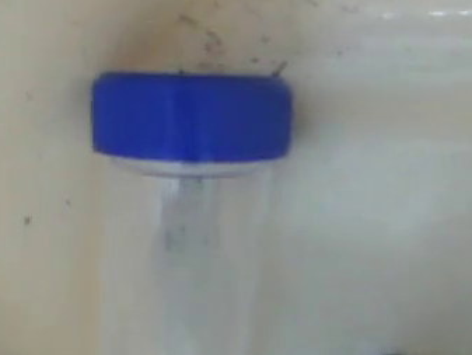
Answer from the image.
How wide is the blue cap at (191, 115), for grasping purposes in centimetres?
1.2

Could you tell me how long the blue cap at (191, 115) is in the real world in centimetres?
3.1

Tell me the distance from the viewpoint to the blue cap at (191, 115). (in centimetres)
9.6

